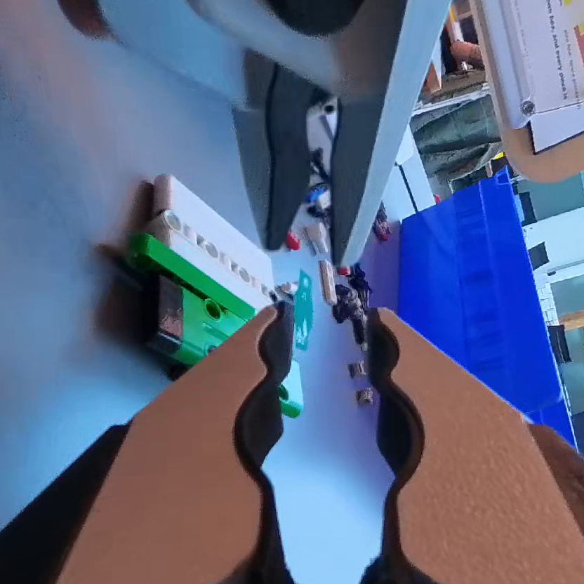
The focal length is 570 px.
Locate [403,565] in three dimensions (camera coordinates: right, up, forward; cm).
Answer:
(1.4, -3.5, 6.6)

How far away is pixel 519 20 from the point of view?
509 mm

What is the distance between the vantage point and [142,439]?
0.091 meters

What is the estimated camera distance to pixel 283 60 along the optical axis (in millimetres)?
123

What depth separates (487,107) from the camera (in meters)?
3.580

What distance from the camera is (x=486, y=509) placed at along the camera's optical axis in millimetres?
73

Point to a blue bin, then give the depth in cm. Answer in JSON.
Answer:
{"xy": [472, 295], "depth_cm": 40.0}

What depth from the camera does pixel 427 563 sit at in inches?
2.60

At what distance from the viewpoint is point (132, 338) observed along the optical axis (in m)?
0.159

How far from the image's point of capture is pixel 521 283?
37.9 centimetres
